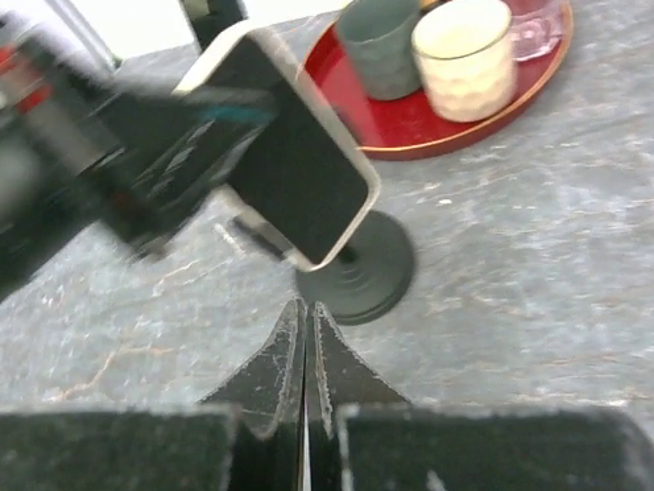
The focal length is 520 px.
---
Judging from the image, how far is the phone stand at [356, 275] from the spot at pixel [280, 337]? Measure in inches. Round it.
It comes to 14 inches.

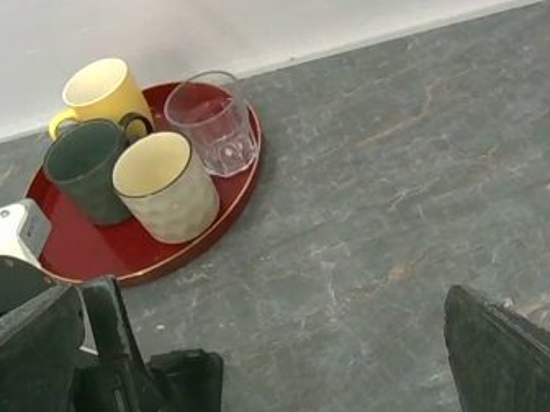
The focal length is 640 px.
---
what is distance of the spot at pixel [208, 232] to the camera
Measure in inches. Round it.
Depth: 25 inches.

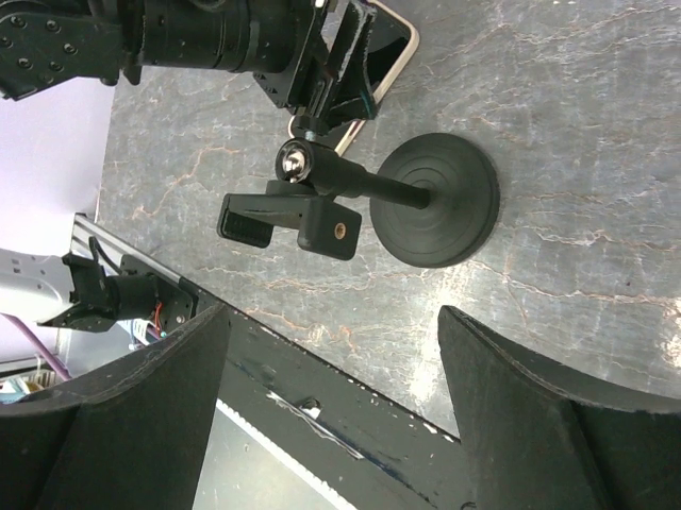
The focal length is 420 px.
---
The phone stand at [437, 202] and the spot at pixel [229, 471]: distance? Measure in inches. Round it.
About 16 inches.

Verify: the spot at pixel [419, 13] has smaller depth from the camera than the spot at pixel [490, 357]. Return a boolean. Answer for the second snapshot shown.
False

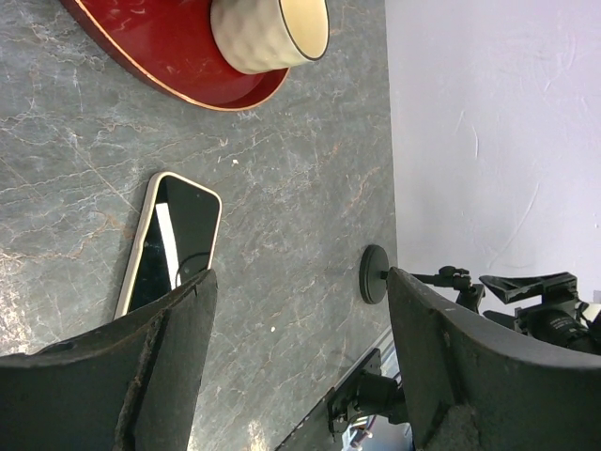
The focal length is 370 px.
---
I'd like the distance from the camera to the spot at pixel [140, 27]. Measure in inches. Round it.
11 inches or so.

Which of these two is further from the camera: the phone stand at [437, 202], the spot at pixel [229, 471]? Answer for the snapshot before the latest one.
I'd go with the spot at pixel [229, 471].

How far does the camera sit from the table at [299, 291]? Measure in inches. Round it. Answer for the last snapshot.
Its depth is about 19 inches.

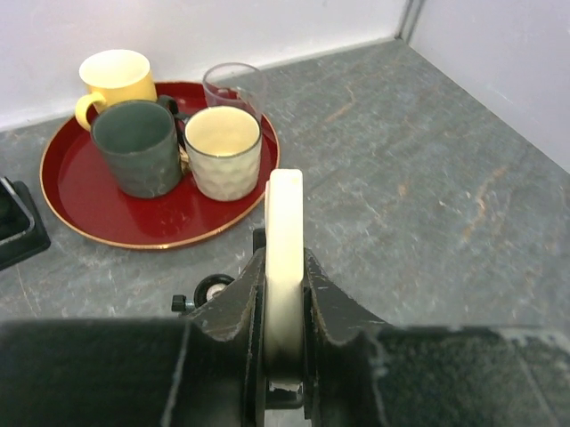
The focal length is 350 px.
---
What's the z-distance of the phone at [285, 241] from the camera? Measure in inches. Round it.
Somewhere near 4 inches.

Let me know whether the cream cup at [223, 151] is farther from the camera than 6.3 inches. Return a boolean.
True

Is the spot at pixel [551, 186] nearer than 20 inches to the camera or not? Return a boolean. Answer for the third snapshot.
True

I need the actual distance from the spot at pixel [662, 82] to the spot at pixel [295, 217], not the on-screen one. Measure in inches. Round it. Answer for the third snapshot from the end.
Roughly 10 inches in a straight line.

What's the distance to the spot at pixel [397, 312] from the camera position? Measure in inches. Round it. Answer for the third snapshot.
Looks like 15 inches.

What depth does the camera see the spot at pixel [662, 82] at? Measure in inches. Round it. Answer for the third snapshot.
It's roughly 10 inches from the lens.

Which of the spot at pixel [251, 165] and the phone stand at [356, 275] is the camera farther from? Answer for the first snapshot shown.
the phone stand at [356, 275]

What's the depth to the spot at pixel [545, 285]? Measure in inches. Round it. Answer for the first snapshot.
It's roughly 16 inches from the lens.

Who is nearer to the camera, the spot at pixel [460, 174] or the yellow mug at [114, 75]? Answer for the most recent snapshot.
Pretty sure it's the yellow mug at [114, 75].

